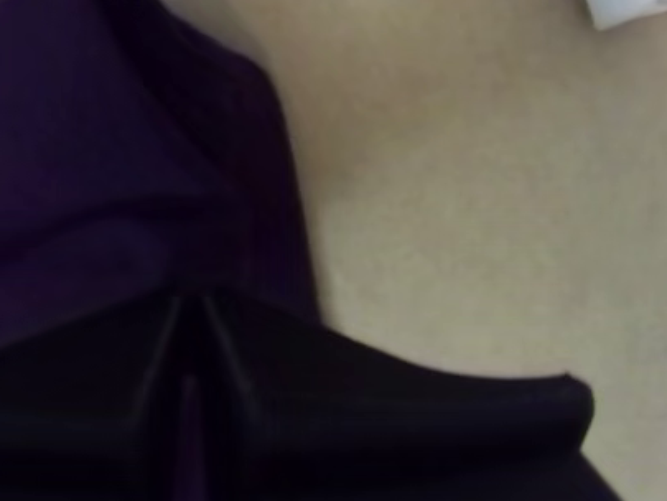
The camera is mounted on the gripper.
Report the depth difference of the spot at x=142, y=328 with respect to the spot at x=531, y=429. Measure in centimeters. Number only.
2.7

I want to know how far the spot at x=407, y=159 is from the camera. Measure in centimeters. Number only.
14.4

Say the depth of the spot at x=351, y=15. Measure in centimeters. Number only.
13.4

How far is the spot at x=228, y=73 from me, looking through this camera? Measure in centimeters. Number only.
13.1

